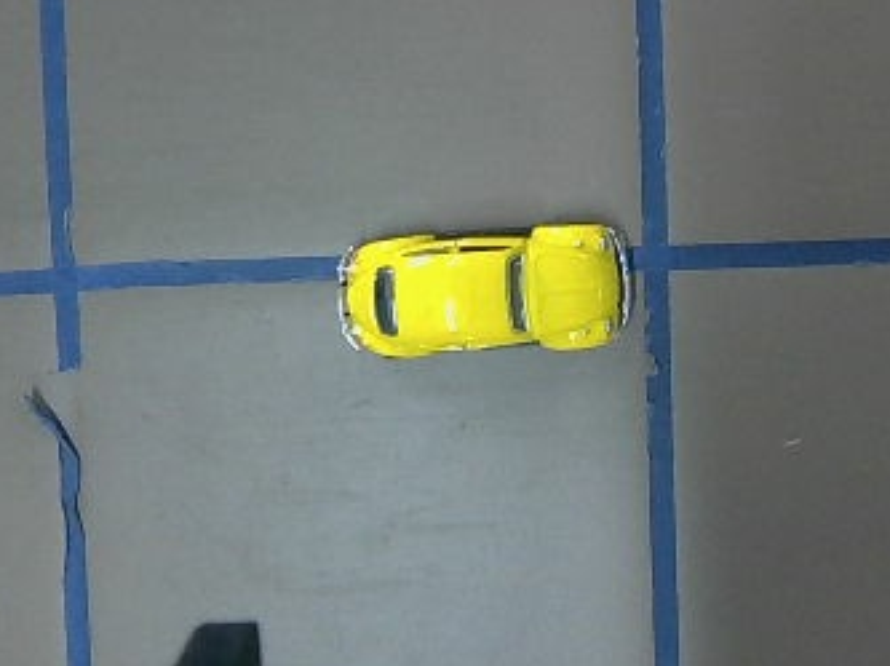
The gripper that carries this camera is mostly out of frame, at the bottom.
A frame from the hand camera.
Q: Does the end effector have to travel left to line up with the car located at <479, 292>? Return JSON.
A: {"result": true}
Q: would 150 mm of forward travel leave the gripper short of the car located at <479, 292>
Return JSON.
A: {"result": true}
